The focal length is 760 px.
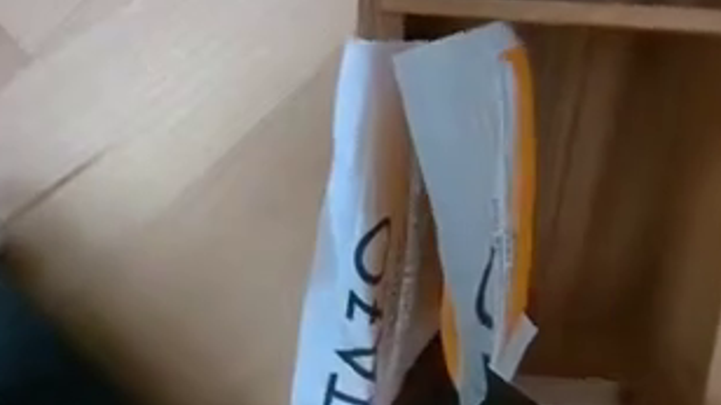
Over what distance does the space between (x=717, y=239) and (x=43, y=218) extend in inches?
6.28

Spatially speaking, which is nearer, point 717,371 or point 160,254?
point 717,371

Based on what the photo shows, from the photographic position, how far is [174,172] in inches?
7.52

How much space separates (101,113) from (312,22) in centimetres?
5.7

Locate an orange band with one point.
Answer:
(520, 190)

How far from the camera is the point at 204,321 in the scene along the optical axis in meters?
0.200

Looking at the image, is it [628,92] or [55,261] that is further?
[55,261]

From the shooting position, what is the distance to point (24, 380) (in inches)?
7.08

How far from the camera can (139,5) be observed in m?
0.182

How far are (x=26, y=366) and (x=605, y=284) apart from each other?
0.142 meters

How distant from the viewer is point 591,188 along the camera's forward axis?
0.181m

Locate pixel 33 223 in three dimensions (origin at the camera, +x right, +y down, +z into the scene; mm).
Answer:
(-85, 6, 196)

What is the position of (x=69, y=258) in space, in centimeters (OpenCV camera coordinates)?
(-7.7, 1.5, 19.8)

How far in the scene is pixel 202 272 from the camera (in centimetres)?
19.7

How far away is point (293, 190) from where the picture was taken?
19.1 centimetres

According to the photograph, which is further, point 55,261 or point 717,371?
point 55,261

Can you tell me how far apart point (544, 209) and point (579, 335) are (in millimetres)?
34

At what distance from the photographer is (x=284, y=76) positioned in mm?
184
